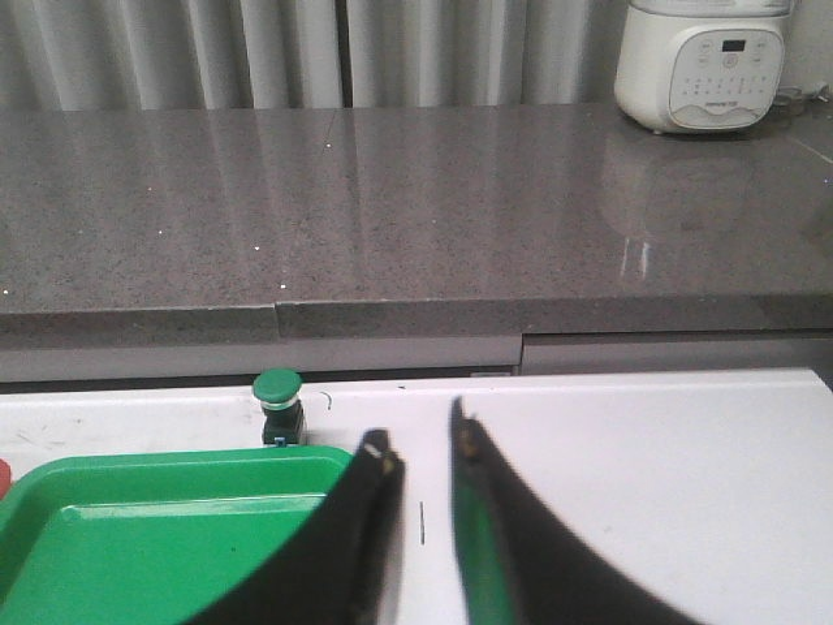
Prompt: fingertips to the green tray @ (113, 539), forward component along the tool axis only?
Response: Approximately 27.7 cm.

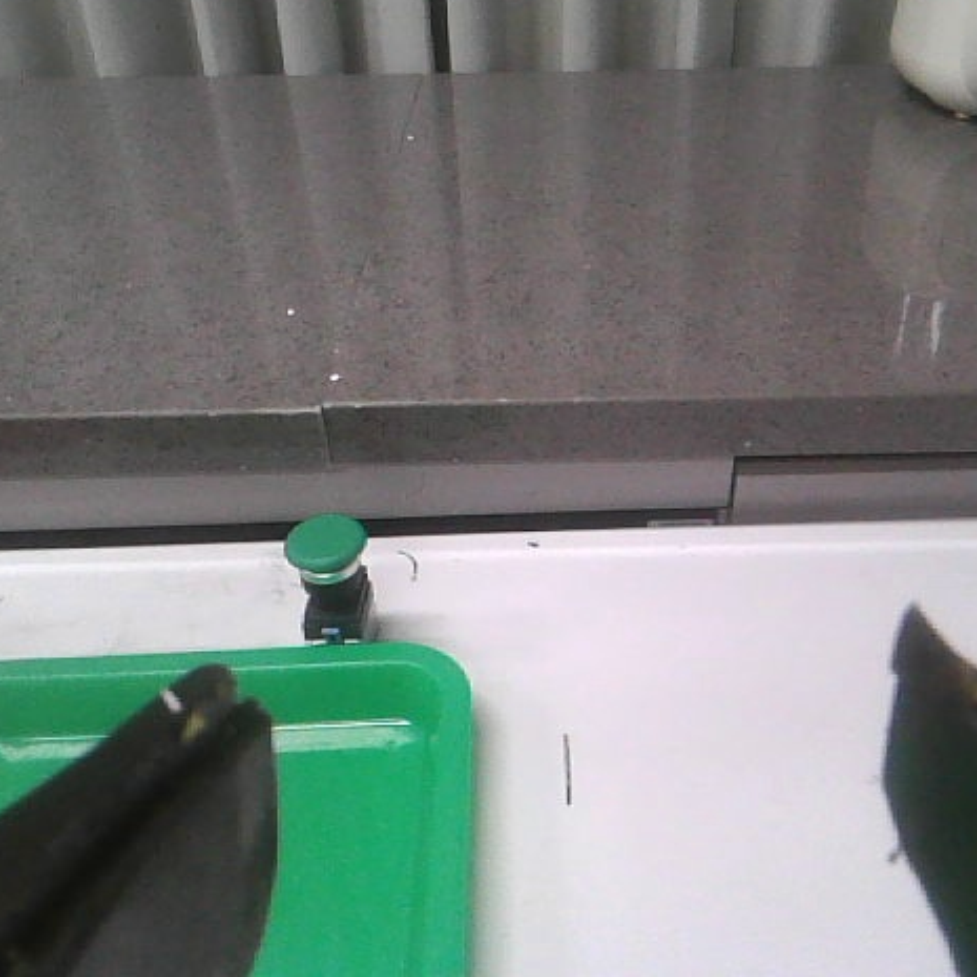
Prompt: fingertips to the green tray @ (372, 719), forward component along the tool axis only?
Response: Approximately 31.6 cm.

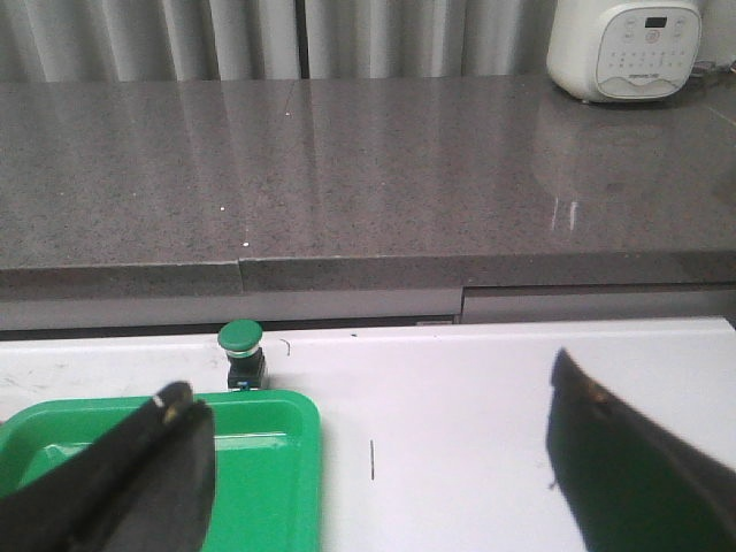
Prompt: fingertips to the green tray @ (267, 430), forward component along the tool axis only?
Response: Approximately 30.9 cm.

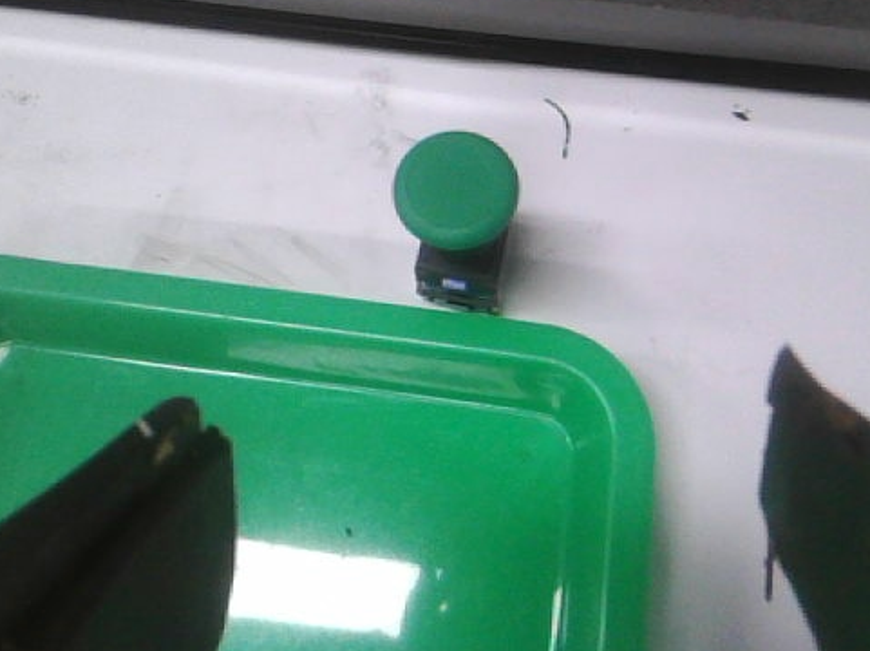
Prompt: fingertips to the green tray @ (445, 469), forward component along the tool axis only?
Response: Approximately 15.3 cm.

